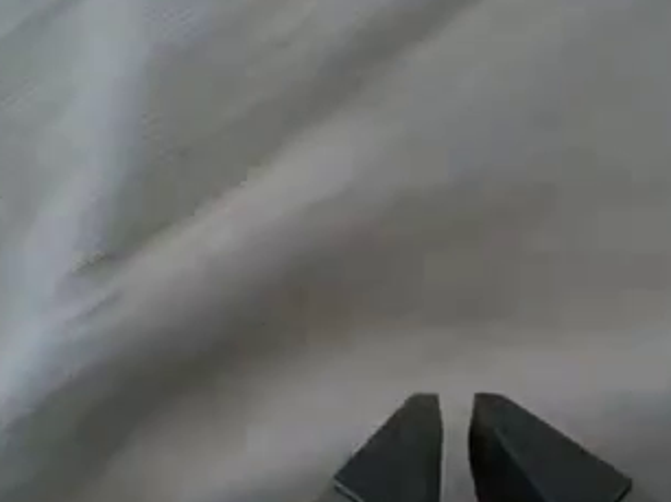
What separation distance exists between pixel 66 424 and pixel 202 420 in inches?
1.26

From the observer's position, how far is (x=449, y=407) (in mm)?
159

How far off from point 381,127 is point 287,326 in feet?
0.173

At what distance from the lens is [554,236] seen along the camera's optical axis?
0.537 ft

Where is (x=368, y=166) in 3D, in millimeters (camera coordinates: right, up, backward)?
(8, 20, -172)

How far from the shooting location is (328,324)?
0.543ft

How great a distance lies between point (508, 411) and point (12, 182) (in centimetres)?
13.9

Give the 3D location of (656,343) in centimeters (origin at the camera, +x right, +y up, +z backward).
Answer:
(7.4, -2.1, -15.7)

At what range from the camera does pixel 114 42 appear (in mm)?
185

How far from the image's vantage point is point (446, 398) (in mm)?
160

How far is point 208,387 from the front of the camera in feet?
0.544

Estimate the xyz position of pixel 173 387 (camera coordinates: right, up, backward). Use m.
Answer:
(-0.037, -0.032, -0.167)

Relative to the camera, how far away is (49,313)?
174mm

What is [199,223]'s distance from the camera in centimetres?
17.3

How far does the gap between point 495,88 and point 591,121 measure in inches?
0.96

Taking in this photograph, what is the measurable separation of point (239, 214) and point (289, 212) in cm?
1.2

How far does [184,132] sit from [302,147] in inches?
1.15

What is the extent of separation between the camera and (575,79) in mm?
170
